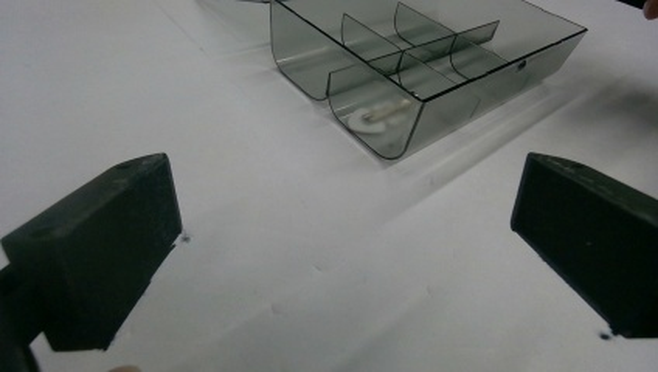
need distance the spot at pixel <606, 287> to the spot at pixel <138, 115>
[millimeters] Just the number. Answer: 204
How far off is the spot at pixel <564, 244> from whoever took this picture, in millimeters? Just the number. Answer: 68
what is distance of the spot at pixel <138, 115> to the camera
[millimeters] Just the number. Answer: 182
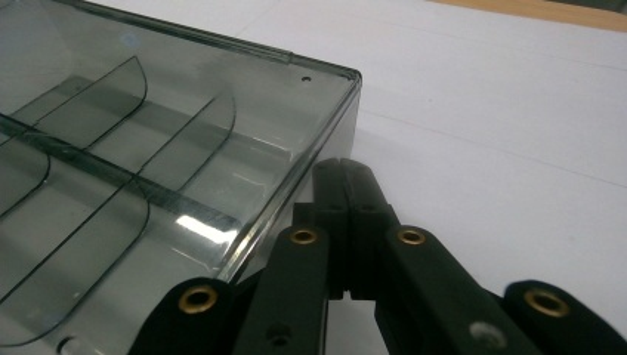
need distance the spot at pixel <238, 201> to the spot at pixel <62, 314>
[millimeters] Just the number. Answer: 72
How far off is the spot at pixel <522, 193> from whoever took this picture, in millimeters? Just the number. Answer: 143
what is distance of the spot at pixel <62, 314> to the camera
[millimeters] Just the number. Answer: 110
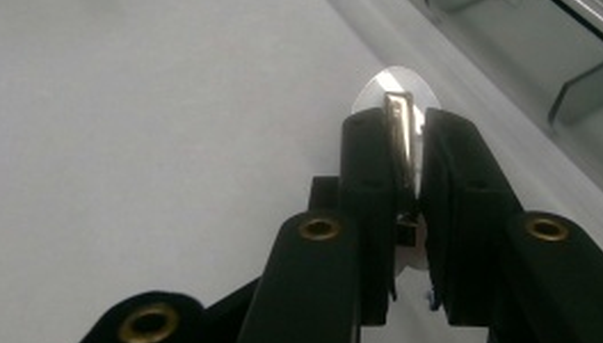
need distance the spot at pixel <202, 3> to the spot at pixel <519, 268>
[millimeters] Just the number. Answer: 158
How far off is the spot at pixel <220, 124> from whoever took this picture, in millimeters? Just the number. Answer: 154
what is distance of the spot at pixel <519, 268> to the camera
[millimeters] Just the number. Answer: 62
